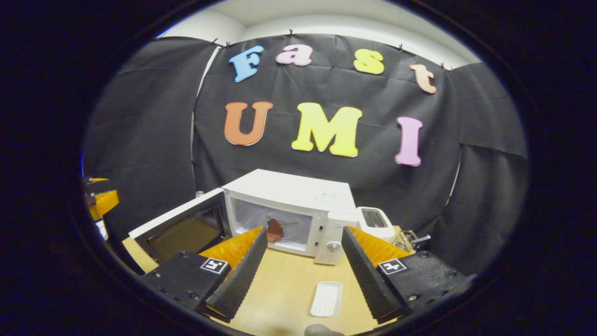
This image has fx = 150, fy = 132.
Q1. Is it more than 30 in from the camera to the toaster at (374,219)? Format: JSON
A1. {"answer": false}

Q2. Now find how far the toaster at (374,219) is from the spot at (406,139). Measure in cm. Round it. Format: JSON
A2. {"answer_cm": 56}

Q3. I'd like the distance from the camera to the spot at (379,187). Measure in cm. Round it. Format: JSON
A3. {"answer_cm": 76}

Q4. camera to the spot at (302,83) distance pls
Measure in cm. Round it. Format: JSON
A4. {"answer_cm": 75}

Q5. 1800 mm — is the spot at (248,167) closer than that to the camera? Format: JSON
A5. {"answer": true}

